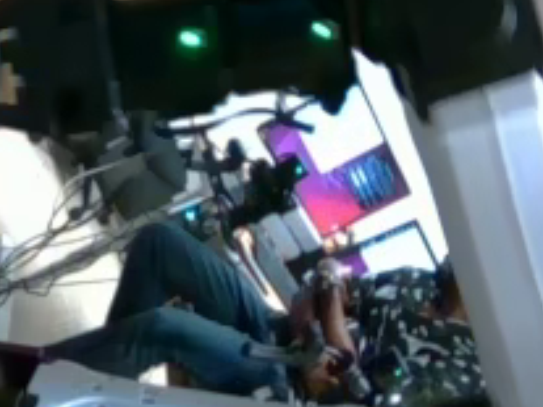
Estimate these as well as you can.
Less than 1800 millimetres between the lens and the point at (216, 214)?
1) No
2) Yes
1
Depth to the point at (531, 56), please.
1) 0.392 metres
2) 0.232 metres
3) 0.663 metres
1
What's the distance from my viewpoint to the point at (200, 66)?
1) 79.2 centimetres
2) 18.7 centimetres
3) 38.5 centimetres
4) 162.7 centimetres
3
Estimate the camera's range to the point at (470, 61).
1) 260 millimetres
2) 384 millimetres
2
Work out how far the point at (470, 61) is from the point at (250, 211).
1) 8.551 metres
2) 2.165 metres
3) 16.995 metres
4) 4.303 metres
2
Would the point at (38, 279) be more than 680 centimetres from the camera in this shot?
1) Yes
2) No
2
